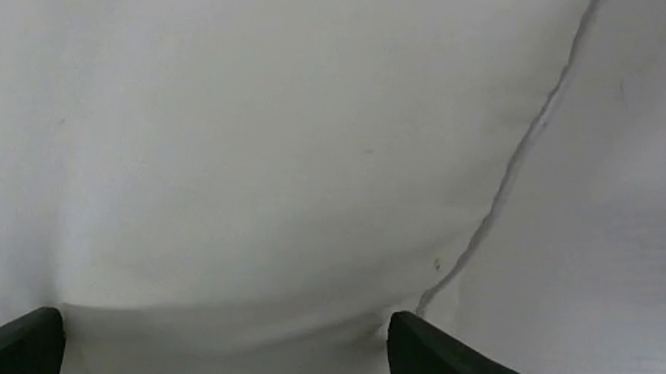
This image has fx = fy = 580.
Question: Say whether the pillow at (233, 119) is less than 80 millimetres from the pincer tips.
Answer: Yes

